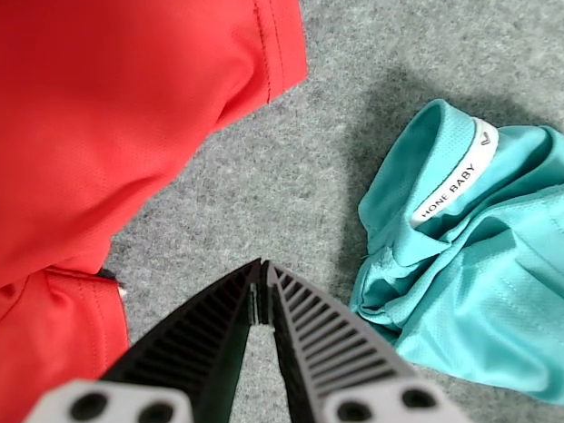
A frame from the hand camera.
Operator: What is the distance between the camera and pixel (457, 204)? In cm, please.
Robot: 18.1 centimetres.
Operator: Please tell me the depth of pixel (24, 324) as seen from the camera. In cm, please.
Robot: Around 18.0 centimetres.
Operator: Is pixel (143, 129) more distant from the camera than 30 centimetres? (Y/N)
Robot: N
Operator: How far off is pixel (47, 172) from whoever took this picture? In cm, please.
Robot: 15.8 centimetres, roughly.
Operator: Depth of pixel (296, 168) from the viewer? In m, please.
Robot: Close to 0.188 metres.
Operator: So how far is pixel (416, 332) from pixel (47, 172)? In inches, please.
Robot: About 6.6 inches.
